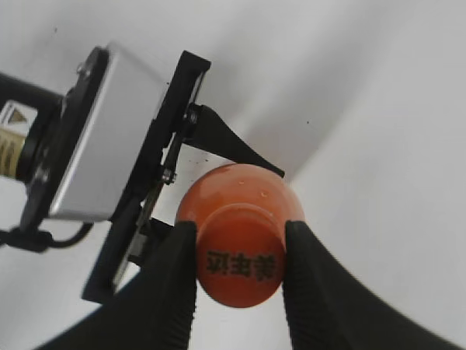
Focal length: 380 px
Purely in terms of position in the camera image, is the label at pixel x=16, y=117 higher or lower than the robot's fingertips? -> higher
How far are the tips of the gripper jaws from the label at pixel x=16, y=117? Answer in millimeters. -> 151 mm
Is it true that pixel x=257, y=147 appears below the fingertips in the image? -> no
